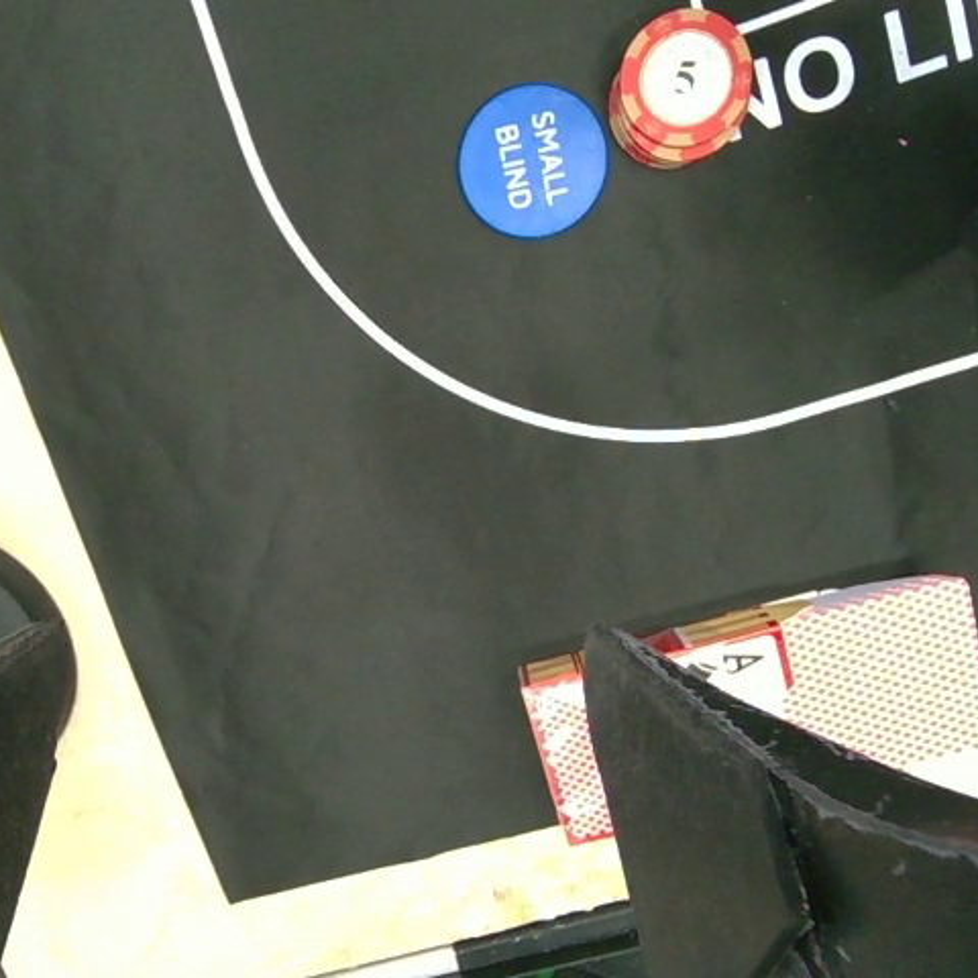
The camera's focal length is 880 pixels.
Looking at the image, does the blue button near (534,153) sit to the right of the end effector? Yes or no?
yes
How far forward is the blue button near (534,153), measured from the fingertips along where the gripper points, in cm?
About 19.5 cm.
